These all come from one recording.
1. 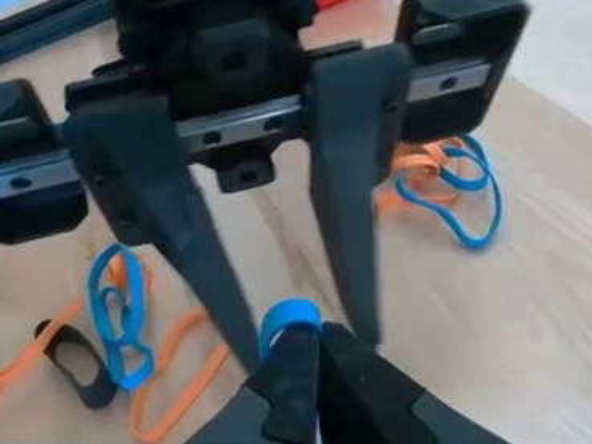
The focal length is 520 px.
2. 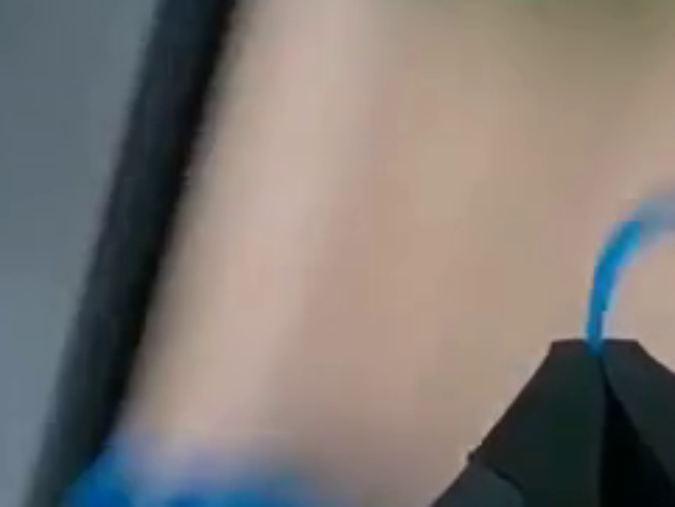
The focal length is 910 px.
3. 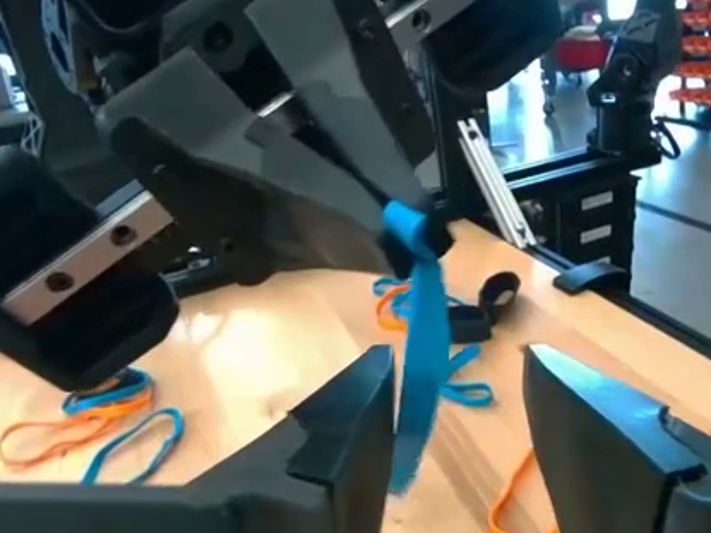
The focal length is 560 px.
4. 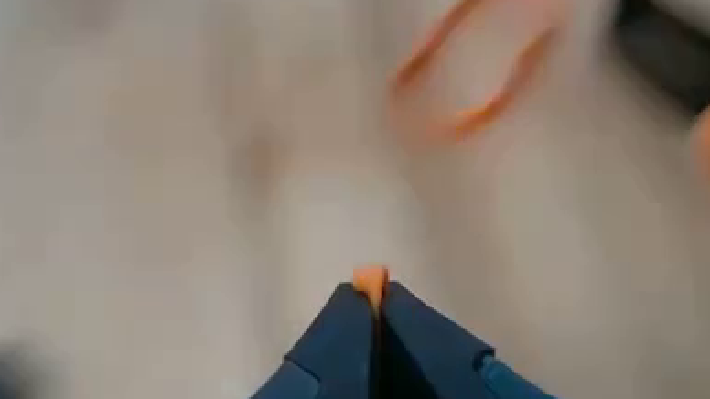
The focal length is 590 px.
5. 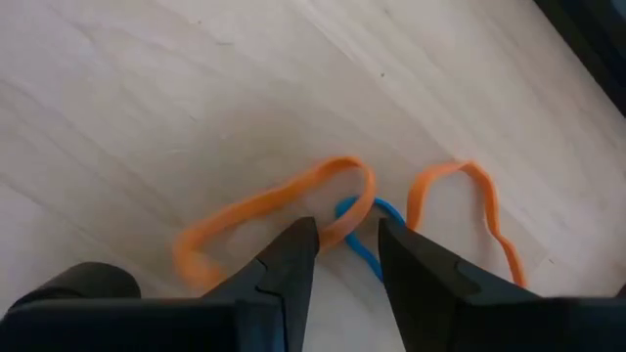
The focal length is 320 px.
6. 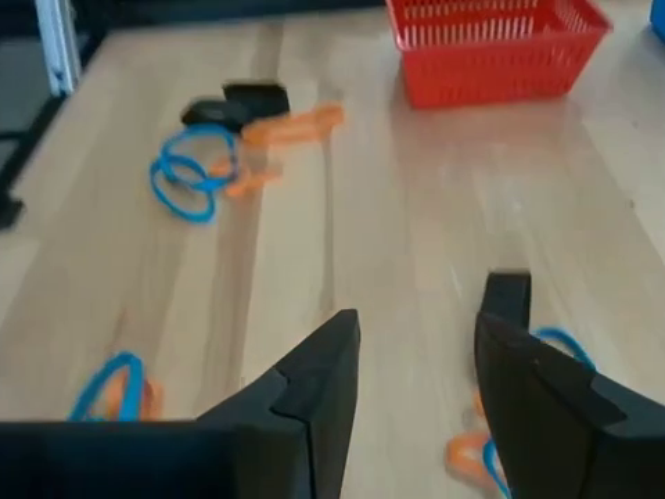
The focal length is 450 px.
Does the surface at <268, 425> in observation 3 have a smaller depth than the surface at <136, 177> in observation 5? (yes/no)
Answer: no
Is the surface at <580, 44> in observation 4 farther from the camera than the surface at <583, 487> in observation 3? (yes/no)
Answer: yes
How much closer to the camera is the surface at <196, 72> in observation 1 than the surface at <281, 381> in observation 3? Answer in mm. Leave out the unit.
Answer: 235
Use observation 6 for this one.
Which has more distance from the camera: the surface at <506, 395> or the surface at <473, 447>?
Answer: surface at <473, 447>
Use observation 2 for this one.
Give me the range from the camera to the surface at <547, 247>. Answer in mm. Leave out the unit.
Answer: 255
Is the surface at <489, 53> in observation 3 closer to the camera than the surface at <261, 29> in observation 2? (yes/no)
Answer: yes
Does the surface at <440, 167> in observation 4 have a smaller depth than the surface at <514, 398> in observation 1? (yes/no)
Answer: yes
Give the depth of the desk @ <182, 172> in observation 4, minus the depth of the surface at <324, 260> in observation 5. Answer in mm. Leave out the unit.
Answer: 97
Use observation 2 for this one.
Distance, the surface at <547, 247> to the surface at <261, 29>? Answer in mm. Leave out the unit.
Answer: 141
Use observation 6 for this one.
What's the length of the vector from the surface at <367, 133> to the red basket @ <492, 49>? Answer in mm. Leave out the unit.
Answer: 106
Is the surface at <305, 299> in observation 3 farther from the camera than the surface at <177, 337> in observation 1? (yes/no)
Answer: yes
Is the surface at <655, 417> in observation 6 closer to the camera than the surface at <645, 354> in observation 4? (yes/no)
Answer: yes
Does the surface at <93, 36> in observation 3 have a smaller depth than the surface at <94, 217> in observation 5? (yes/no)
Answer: no
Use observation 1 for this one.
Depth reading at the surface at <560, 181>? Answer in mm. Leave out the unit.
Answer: 294
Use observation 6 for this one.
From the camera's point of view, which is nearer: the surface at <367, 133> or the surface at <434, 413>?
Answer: surface at <434, 413>
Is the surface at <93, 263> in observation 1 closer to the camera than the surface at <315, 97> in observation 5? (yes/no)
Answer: no
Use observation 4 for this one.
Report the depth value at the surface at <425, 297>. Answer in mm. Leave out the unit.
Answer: 166
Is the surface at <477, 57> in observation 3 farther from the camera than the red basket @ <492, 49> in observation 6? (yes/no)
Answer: no
